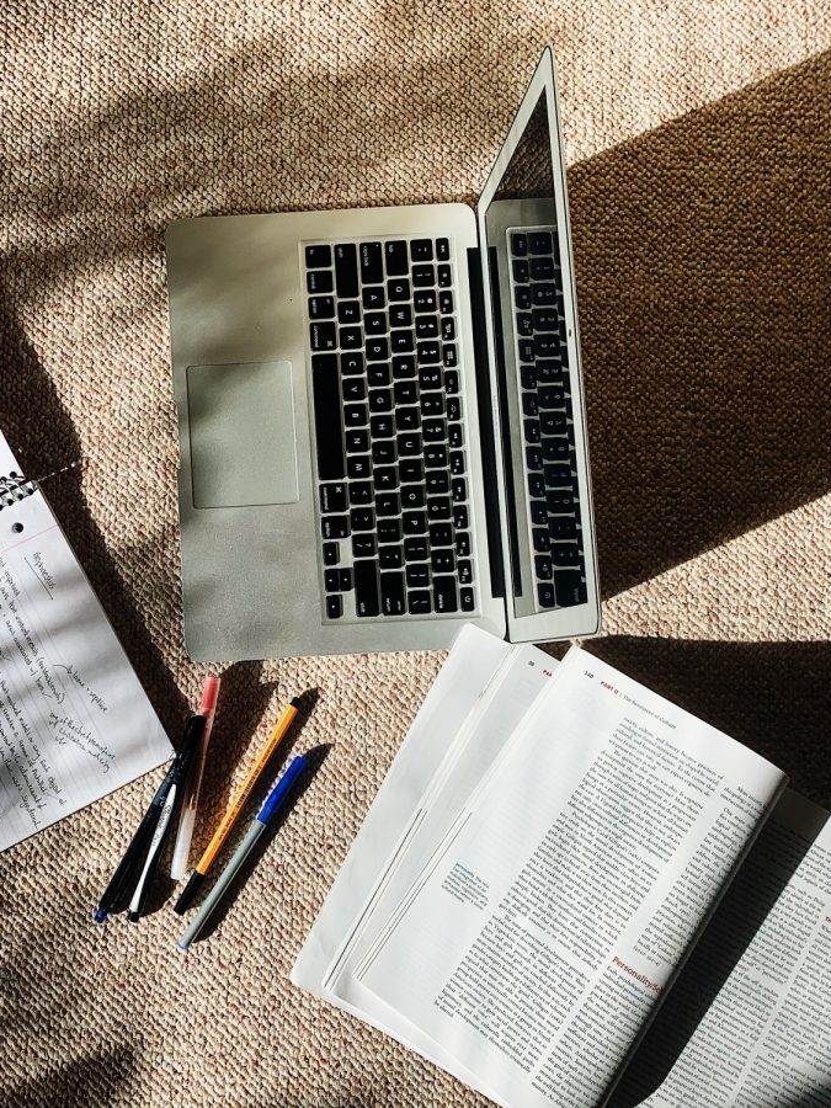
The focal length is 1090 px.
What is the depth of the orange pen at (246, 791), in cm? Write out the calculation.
Edge pixels: (298, 695), (177, 914)
Physical size parallel to the image plane ≈ 19.6 cm
Size in pixels = √((298 - 177)² + (914 - 695)²) = 250 px
Distance from the camera = focal length · physical size / size in pixels = 1090 · 19.6 / 250 = 85.5 cm
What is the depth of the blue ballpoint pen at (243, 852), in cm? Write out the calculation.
Edge pixels: (306, 753), (179, 948)
Physical size parallel to the image plane ≈ 18.1 cm
Size in pixels = √((306 - 179)² + (948 - 753)²) = 233 px
Distance from the camera = focal length · physical size / size in pixels = 1090 · 18.1 / 233 = 84.7 cm
